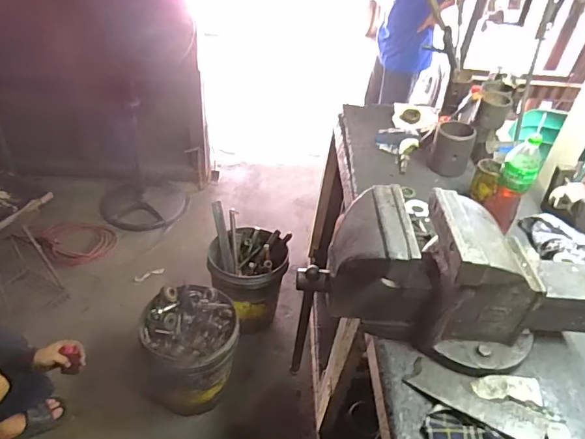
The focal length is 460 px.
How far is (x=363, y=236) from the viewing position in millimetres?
779

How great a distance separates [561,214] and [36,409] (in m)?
1.696

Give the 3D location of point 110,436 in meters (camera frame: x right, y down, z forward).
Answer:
(-0.632, 0.755, 1.614)

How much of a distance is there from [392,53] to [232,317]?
1629 mm

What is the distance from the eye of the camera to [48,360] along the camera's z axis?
1180mm

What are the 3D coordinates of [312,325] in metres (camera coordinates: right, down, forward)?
(0.078, 0.416, 1.825)

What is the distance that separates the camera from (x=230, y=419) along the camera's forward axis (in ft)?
5.226

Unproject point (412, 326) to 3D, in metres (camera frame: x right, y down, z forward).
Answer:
(0.234, 0.210, 0.909)

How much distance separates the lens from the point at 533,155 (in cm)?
108.4

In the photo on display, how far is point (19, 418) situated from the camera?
1478 millimetres

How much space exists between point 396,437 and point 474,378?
19.3 centimetres

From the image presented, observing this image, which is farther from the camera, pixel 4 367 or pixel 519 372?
pixel 4 367

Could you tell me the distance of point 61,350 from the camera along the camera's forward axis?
1.210 meters

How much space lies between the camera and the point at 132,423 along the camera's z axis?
163.0 centimetres

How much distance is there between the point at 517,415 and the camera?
0.772m

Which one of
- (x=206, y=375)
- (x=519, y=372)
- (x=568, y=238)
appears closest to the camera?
(x=519, y=372)

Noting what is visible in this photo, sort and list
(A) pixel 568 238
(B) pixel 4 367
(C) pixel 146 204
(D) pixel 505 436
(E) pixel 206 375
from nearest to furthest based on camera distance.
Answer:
(D) pixel 505 436
(A) pixel 568 238
(B) pixel 4 367
(E) pixel 206 375
(C) pixel 146 204

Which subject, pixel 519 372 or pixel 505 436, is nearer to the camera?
pixel 505 436

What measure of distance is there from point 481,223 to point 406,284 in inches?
6.72

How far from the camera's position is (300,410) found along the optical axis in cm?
165.3

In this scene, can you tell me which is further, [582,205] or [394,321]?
[582,205]

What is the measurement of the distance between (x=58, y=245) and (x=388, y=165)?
5.024 ft

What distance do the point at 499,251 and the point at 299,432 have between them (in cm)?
112.9
